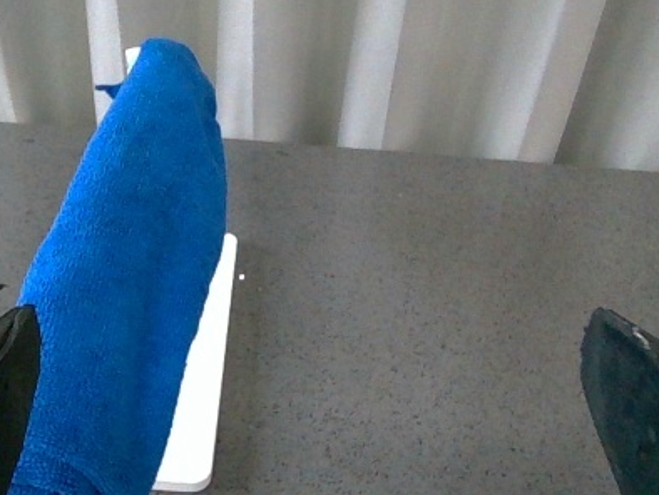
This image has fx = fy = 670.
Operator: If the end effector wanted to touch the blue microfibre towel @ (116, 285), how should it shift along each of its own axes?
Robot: left by 58mm / down by 92mm / forward by 131mm
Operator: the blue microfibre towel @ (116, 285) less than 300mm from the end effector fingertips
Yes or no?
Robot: yes
